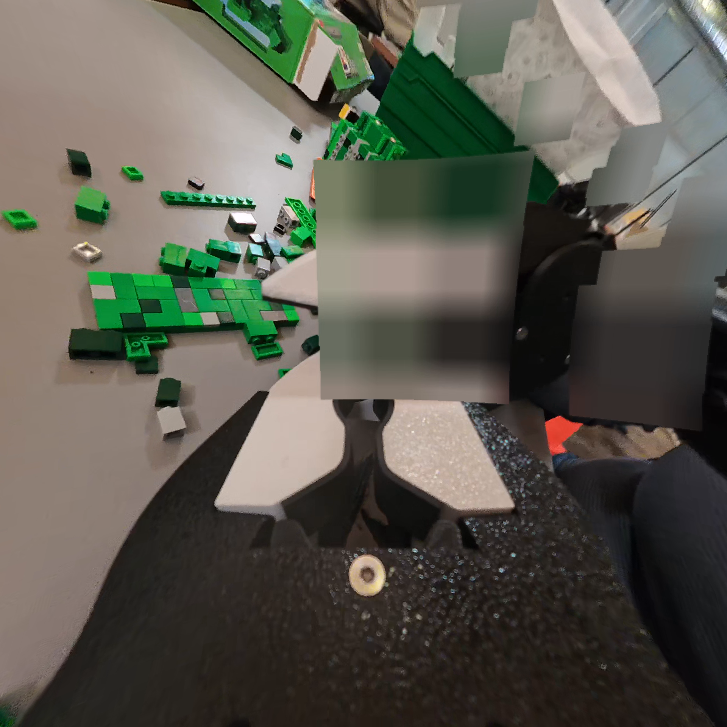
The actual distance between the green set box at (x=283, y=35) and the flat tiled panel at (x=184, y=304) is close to 17.3 inches.
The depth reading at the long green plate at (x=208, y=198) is 8.1 inches.
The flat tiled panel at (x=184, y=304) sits 6.1 inches from the camera.
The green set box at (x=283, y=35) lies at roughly 14.9 inches from the camera.
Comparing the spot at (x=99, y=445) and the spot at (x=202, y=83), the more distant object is the spot at (x=202, y=83).
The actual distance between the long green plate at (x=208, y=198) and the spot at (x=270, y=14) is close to 13.8 inches.
